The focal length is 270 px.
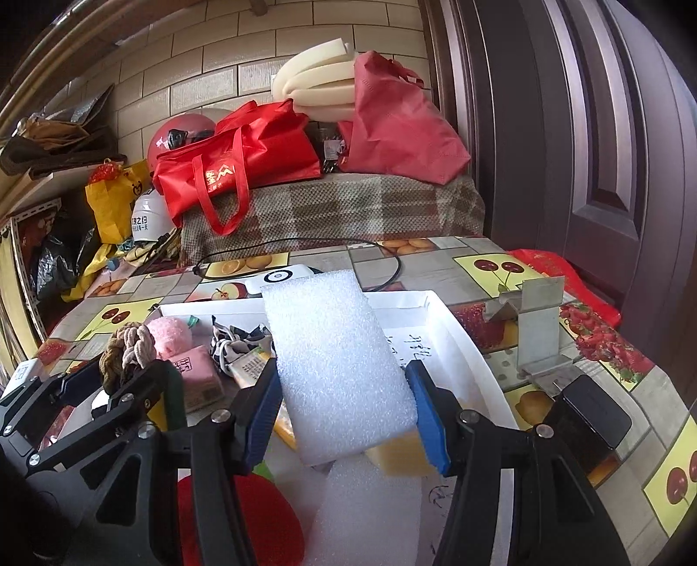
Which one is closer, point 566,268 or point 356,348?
point 356,348

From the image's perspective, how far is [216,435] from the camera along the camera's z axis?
0.07 meters

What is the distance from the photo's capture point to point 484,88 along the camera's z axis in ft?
1.48

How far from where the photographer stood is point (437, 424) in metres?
0.07

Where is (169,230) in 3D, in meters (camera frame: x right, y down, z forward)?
(-0.505, -0.186, 0.638)

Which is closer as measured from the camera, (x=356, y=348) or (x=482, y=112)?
(x=356, y=348)

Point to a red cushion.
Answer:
[273, 524]

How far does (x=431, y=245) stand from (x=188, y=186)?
0.52 m

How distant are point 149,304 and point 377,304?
36.3 cm

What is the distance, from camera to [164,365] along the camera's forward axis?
0.402 ft

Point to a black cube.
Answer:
[588, 413]

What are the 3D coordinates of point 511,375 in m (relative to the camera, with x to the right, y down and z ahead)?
(0.147, 0.071, 0.197)

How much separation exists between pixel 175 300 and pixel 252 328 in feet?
0.67

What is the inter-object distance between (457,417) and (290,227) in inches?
22.00

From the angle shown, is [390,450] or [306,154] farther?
[306,154]

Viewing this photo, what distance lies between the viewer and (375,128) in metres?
0.49

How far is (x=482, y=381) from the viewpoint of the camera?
0.15m

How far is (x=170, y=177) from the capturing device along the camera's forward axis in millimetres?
485

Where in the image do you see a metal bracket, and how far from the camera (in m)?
[536,322], 0.196 m

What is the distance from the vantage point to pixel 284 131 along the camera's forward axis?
0.50 meters

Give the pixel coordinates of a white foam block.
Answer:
[331, 348]
